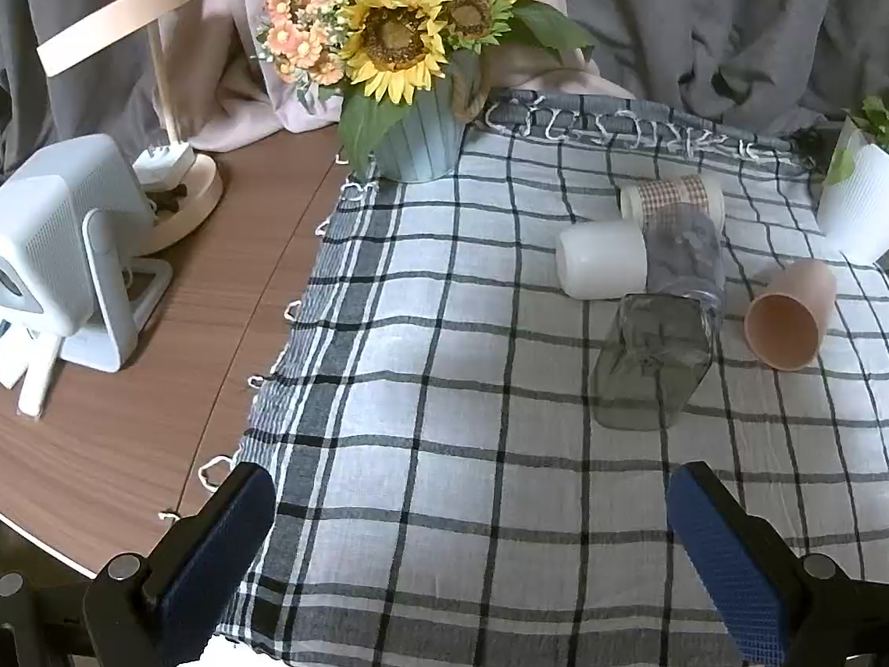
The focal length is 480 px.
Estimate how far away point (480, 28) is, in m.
0.33
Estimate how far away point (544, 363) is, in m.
0.37
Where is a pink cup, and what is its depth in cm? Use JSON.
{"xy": [787, 319], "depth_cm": 36.9}
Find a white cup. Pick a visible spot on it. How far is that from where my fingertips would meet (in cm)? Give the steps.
Where the fingertips would meet: at (470, 454), depth ≈ 13.1 cm
White cup: at (600, 259), depth ≈ 36.9 cm
Forward = object depth - fingertip depth = 36.9 - 13.1 = 23.8 cm
Right of the fingertips ≈ 10.3 cm
Down from the fingertips ≈ -9.0 cm
Total distance = √(forward² + right² + down²) = √(23.8² + 10.3² + (-9.0)²) = 27.5 cm
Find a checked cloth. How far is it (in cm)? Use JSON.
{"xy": [465, 534], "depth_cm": 28.9}
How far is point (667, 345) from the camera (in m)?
0.28
